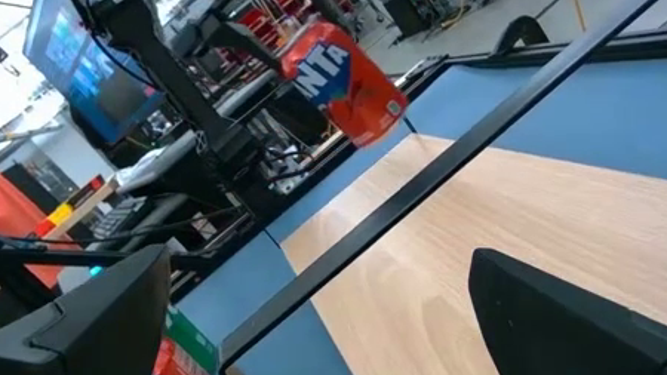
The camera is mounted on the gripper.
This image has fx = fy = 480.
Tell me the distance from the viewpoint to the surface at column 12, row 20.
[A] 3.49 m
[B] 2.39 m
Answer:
[A]
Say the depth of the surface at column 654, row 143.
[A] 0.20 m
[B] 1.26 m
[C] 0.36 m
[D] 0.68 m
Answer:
[C]
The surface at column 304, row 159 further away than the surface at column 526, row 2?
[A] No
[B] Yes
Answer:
[A]
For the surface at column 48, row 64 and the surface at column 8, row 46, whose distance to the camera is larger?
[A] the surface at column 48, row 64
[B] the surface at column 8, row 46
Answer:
[B]
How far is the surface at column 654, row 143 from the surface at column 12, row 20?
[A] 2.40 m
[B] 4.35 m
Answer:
[B]
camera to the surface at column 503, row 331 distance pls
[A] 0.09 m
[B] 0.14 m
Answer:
[A]
